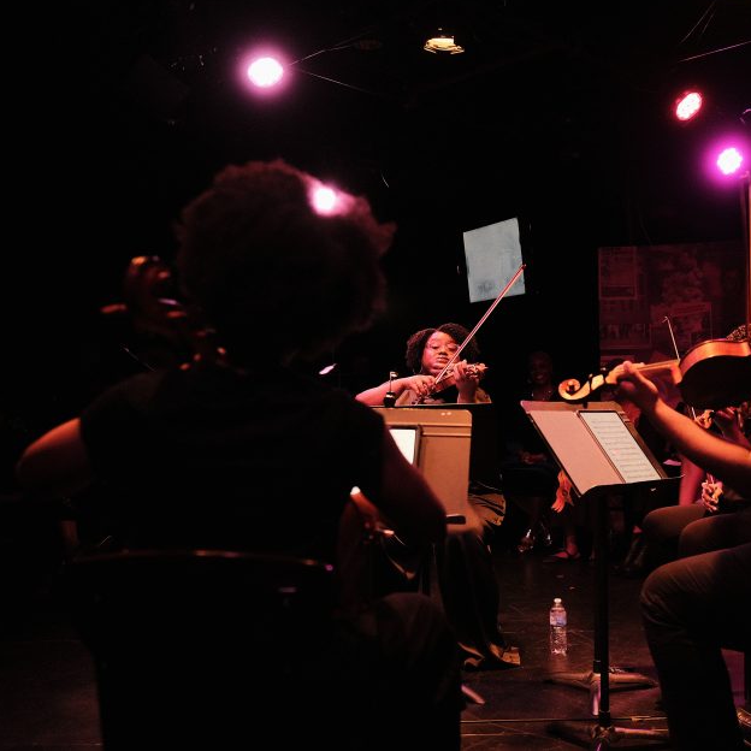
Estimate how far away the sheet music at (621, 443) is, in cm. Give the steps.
Opposite edges: (580, 412), (662, 479)
Actual span ≈ 37.0 cm
Span in the image = √((662 - 580)² + (479 - 412)²) = 106 px
Focal length ≈ 900 px
Depth = focal length · actual span / span in the image = 900 · 37.0 / 106 = 314.2 cm
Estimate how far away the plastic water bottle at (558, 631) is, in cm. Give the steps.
Opposite edges: (557, 597), (559, 657)
Actual span ≈ 30.4 cm
Span in the image = √((559 - 557)² + (657 - 597)²) = 60 px
Depth = focal length · actual span / span in the image = 900 · 30.4 / 60 = 456.0 cm
